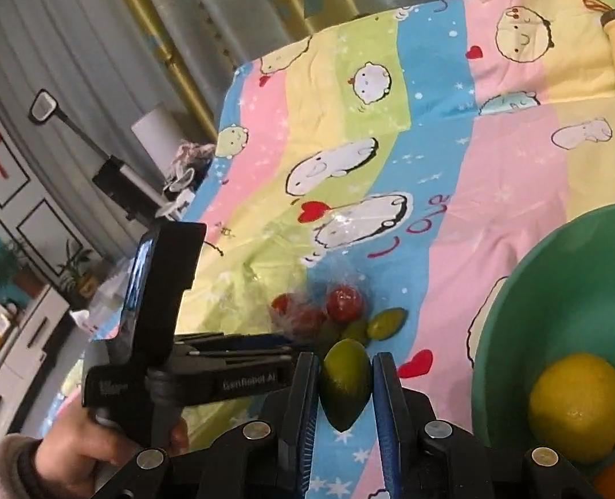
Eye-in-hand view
Question: Need depth of the spot at pixel (339, 365) from the camera. Answer in a sentence.
Answer: The camera is separated from the spot at pixel (339, 365) by 4.3 inches.

Question: How much distance lies between the spot at pixel (545, 421) and the spot at pixel (409, 277), point to point? Answer in a sentence.
Answer: The straight-line distance between the spot at pixel (545, 421) and the spot at pixel (409, 277) is 6.2 inches.

Question: In this picture, how far from the camera is the spot at pixel (83, 169)? Answer in a sentence.
Answer: From where the picture was taken, the spot at pixel (83, 169) is about 63.0 inches away.

Question: Tell me the distance between the spot at pixel (83, 169) and the spot at pixel (517, 304). Answer in a sentence.
Answer: As the crow flies, the spot at pixel (83, 169) to the spot at pixel (517, 304) is 79.2 inches.

Question: I'm trying to tell which is farther from the camera, the spot at pixel (561, 26) or the spot at pixel (517, 304). Answer in a sentence.
Answer: Measured from the camera, the farther of the spot at pixel (561, 26) and the spot at pixel (517, 304) is the spot at pixel (561, 26).

Question: Depth of the spot at pixel (211, 232) from the viewer? Answer in a sentence.
Answer: The depth at the spot at pixel (211, 232) is 20.2 inches.

